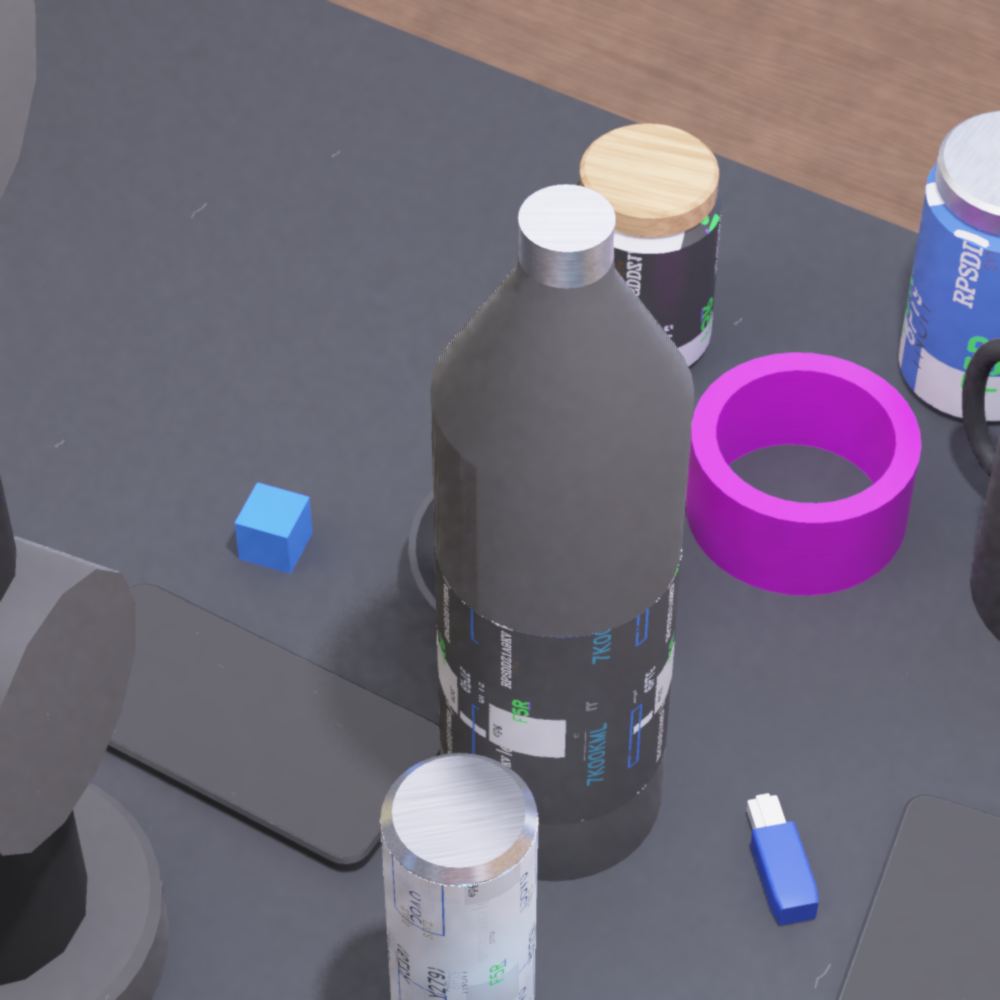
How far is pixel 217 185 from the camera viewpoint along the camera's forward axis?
1.29m

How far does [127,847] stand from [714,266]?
1.230ft

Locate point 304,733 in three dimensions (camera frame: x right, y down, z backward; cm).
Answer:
(-7.9, 9.4, -107.2)

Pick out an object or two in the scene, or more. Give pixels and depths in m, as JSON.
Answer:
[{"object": "jar", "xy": [662, 223], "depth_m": 1.135}, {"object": "can", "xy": [460, 881], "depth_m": 0.883}]

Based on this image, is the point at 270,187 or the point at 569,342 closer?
the point at 569,342

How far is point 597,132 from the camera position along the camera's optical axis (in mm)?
1320

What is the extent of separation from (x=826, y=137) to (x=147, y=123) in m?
1.18

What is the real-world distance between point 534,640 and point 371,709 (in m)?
0.17

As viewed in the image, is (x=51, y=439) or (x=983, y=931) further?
(x=51, y=439)

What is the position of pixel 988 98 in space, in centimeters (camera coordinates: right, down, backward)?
(44.6, -36.7, -243.5)

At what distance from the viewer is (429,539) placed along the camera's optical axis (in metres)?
1.12

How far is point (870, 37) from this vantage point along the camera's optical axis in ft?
8.17

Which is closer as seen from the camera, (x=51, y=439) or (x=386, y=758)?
(x=386, y=758)

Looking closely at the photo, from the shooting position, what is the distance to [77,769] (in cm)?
89.1

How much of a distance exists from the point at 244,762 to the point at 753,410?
274 millimetres

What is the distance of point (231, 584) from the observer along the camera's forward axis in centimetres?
113.3

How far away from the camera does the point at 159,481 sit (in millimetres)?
1171

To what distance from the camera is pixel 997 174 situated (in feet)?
3.65
